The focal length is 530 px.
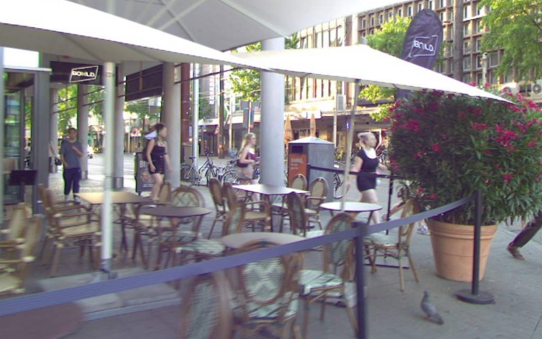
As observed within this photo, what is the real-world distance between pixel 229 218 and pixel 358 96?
3.30 meters

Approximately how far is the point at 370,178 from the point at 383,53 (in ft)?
14.3

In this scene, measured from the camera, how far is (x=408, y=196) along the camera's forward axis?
5.71m

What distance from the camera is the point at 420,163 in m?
5.48

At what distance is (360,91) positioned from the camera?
15.4 ft

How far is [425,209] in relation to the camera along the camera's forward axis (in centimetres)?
573

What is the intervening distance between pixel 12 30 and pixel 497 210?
5661 millimetres

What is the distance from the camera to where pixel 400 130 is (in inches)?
220

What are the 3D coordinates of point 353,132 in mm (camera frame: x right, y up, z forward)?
(746, 326, 4817)

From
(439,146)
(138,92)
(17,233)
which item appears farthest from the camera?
(138,92)

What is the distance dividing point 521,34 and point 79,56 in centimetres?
1768

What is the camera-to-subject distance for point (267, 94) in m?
8.73

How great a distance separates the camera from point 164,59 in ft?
40.4

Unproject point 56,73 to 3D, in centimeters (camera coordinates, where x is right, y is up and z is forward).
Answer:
(-530, 227, 1291)

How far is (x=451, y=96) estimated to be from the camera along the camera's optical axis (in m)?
32.0

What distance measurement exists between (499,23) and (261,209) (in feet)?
68.2

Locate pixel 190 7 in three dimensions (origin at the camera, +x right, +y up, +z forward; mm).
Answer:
(-805, 1555, 5196)

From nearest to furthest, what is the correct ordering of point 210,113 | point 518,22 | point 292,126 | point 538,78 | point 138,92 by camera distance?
point 138,92 → point 518,22 → point 538,78 → point 292,126 → point 210,113

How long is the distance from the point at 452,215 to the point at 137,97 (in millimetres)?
11166

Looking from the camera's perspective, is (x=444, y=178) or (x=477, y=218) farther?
(x=477, y=218)

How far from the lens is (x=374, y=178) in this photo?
27.3ft

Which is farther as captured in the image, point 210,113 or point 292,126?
point 210,113

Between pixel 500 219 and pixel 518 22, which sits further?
pixel 518 22
